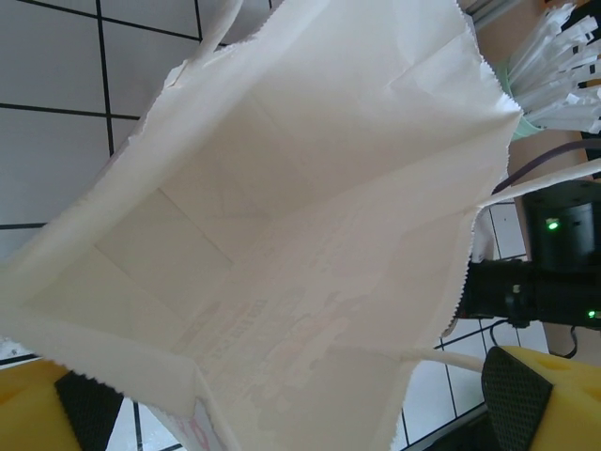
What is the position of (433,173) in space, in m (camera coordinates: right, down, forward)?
(0.078, -0.032, 0.215)

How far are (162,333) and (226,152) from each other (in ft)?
0.581

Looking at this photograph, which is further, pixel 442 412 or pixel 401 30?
pixel 442 412

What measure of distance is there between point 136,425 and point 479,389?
1.560 feet

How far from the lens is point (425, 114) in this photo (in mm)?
211

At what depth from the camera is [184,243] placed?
0.354 metres

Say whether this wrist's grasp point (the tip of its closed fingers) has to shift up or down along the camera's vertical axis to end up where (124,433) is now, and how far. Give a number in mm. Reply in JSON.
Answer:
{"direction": "down", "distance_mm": 133}

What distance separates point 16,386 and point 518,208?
799 mm

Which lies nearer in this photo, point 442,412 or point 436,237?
point 436,237

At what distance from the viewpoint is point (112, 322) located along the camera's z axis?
308 millimetres

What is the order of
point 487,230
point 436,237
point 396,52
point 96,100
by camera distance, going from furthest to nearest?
point 487,230, point 96,100, point 396,52, point 436,237

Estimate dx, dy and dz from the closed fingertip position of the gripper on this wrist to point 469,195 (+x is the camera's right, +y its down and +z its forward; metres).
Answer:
(0.079, -0.049, 0.081)

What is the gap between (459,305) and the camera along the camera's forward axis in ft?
1.173

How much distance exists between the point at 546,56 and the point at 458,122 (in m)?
0.306

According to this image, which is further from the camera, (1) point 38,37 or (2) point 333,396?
(1) point 38,37

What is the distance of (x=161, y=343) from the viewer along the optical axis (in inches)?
12.72

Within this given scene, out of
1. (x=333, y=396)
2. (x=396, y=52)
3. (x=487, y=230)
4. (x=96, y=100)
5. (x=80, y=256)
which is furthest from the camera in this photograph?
(x=487, y=230)

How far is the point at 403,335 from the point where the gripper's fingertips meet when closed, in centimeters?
5.5

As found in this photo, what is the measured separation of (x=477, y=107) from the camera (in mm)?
194

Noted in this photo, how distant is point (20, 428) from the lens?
0.204 ft

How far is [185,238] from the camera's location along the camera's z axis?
13.96 inches

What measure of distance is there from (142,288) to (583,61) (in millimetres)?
535

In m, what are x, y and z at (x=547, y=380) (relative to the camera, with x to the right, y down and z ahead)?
(0.049, 0.030, 0.072)

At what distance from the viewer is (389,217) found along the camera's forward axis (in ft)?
0.703

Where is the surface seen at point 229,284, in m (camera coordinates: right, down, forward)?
(-0.064, 0.052, 0.345)

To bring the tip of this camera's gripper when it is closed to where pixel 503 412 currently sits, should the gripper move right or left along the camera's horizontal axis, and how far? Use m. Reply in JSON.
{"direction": "right", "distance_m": 0.047}

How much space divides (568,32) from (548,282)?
0.999 feet
